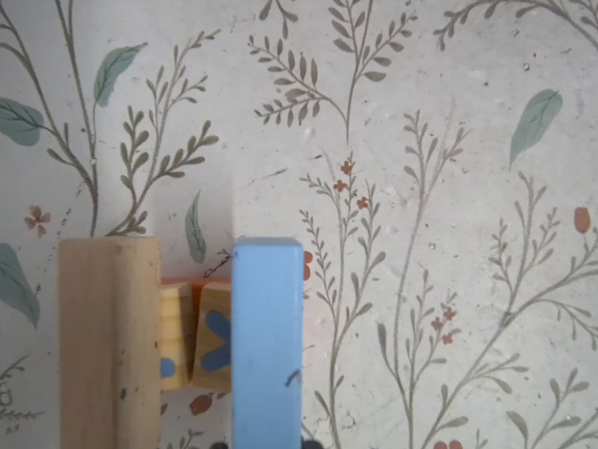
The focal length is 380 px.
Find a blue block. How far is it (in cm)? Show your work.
Pixel: (266, 284)
Edge pixels: (231, 390), (301, 391)
Span in the image = √((301 - 231)² + (391 - 390)²) = 70 px
Physical span ≈ 1.4 cm
Depth = focal length × physical span / span in the image = 380 × 1.4 / 70 = 7.6 cm
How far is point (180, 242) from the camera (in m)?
0.148
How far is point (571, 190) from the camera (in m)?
0.133
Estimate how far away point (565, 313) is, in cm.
13.5
